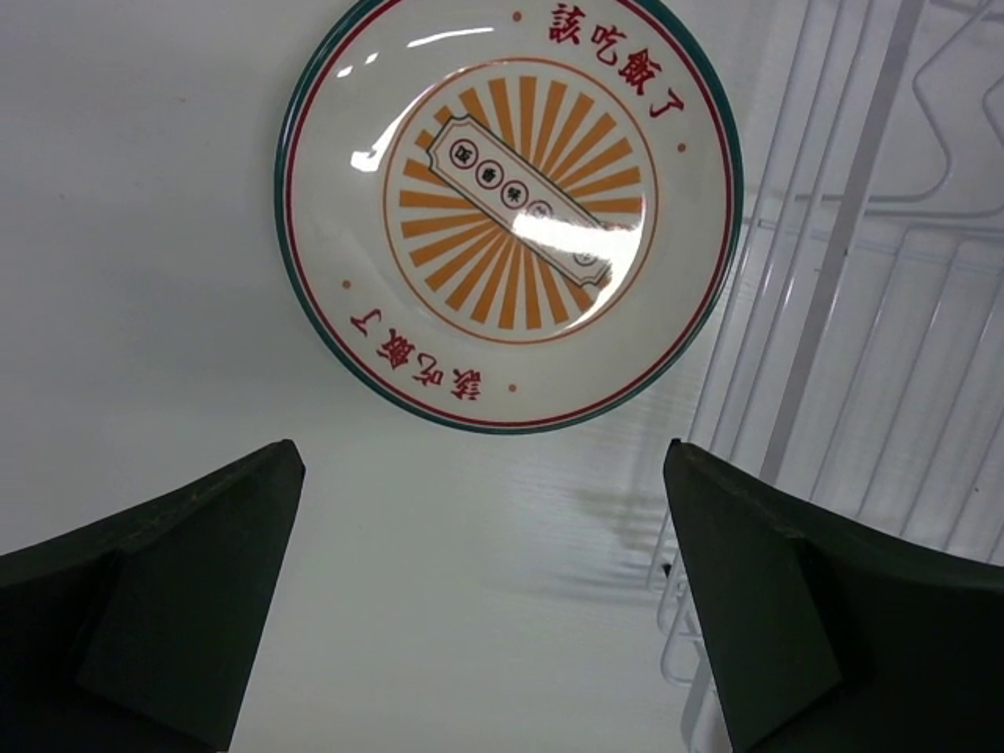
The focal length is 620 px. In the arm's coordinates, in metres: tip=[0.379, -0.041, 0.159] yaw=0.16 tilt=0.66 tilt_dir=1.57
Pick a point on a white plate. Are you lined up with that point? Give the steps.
White plate: at (510, 173)
Where the gripper would land if it went straight down: (454, 350)
Offset right in the image ≈ 0.027 m
Offset up in the image ≈ 0.079 m
Image right, in the arm's axes = (cos(yaw), sin(yaw)) = (cos(0.16), sin(0.16)) = (0.987, 0.159)
Image up, in the arm's axes = (-sin(yaw), cos(yaw)) = (-0.159, 0.987)
Move = offset right * image right + offset up * image up = 0.027 * (0.987, 0.159) + 0.079 * (-0.159, 0.987) = (0.014, 0.082) m
Goal = tip + move = (0.379, -0.041) + (0.014, 0.082) = (0.393, 0.041) m
Length of the move = sqrt(0.014^2 + 0.082^2) = 0.083 m
Lined up (within 0.02 m)? 0.083 >= 0.02, so no
